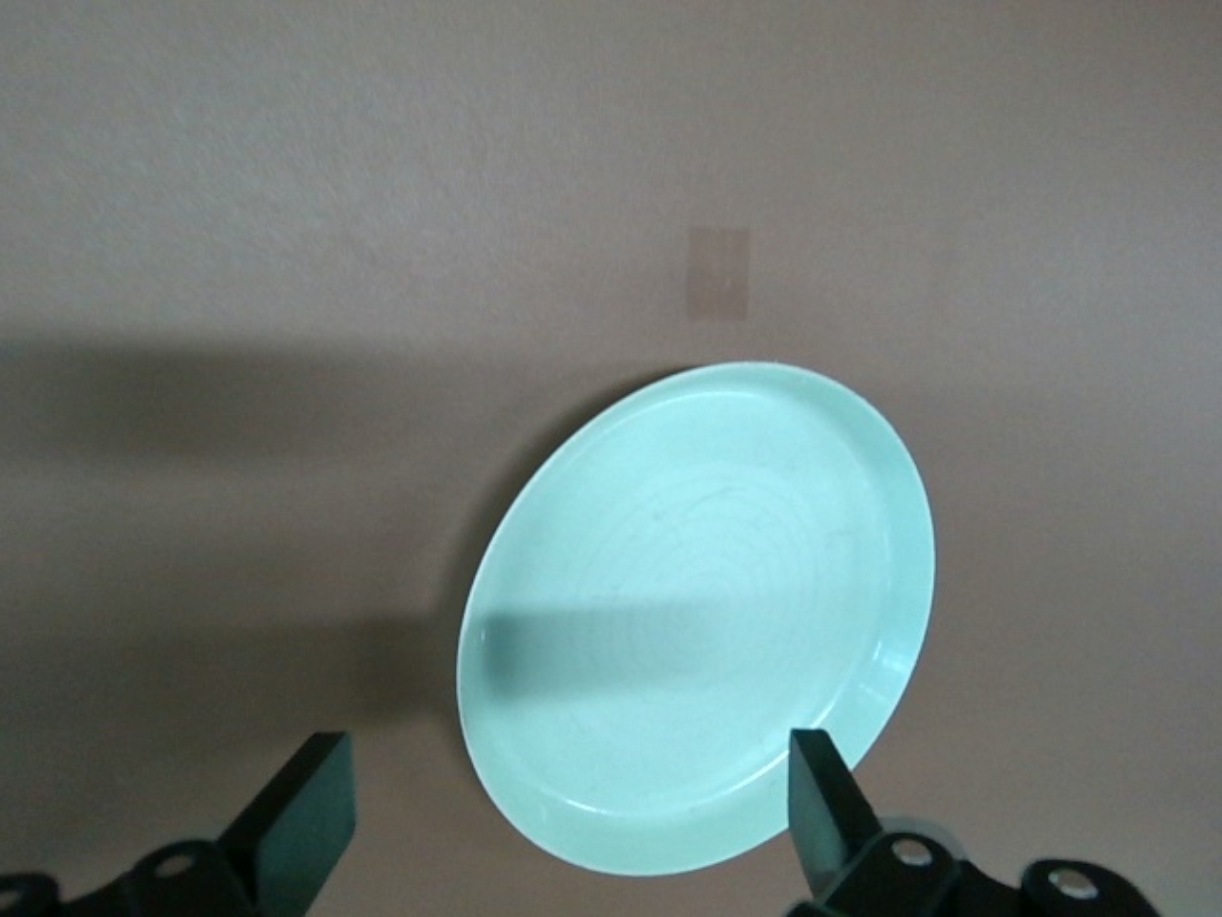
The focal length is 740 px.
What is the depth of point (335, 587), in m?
0.211
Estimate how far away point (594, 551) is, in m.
0.241
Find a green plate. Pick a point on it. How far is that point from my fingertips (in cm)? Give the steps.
Where the fingertips would meet: pixel (570, 746), depth ≈ 16.4 cm
Green plate: pixel (707, 577), depth ≈ 26.2 cm
Ahead = object depth − fingertip depth = 26.2 − 16.4 = 9.8 cm
Right of the fingertips ≈ 4.2 cm
Down from the fingertips ≈ -2.3 cm
Straight-line distance = √(ahead² + right² + down²) = √(9.8² + 4.2² + (-2.3)²) = 10.9 cm
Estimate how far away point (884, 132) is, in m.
0.253
